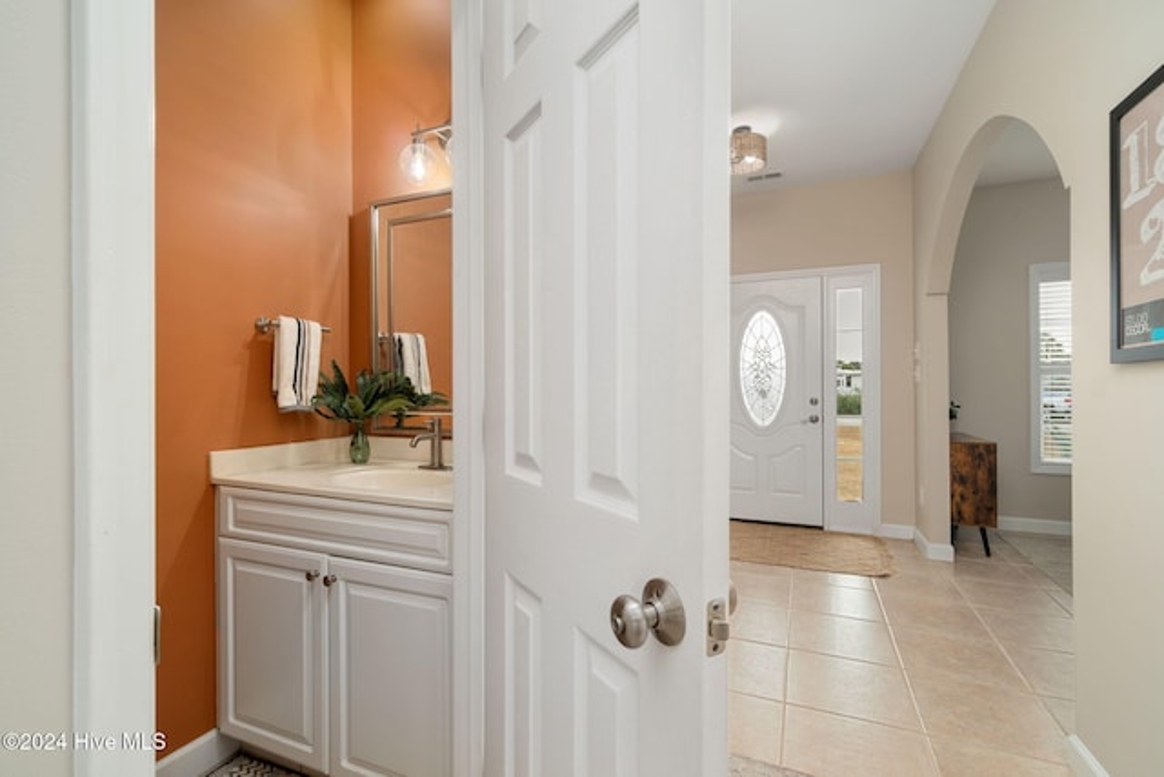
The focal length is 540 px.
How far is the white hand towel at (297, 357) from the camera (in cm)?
198.4
